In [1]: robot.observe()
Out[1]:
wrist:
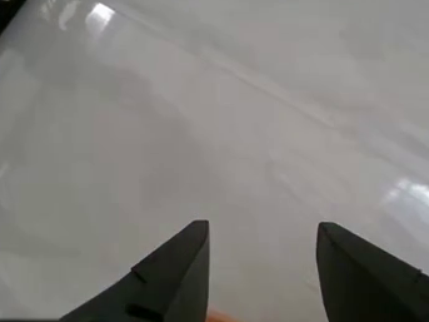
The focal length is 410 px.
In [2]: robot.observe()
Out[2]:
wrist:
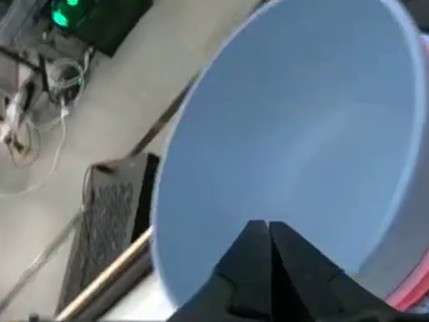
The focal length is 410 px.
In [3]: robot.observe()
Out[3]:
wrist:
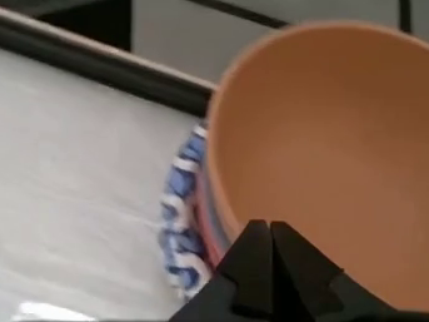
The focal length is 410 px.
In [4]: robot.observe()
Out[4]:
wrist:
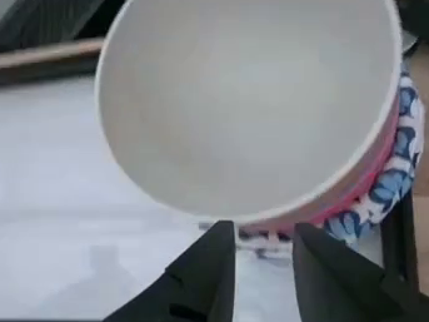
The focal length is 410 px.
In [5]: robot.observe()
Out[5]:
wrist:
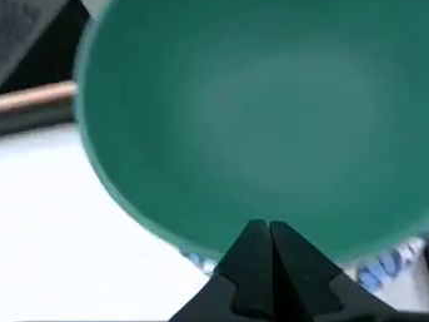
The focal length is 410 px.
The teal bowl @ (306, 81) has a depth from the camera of 0.202 m.
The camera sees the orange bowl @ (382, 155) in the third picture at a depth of 0.226 m.
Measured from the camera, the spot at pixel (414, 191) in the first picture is 0.238 m away.
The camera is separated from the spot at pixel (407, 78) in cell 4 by 0.245 m.
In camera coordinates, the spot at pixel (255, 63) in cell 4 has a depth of 0.231 m.
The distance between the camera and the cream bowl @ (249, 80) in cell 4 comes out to 0.233 m.
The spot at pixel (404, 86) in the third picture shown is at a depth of 0.208 m.
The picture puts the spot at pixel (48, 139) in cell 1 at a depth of 0.431 m.
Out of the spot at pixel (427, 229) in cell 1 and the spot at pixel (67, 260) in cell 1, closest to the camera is the spot at pixel (427, 229) in cell 1.
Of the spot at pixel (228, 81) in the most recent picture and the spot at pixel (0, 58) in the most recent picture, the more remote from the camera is the spot at pixel (0, 58) in the most recent picture.
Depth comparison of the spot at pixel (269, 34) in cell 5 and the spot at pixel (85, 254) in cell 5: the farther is the spot at pixel (85, 254) in cell 5.
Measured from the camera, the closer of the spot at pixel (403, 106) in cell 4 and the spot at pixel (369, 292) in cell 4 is the spot at pixel (369, 292) in cell 4.
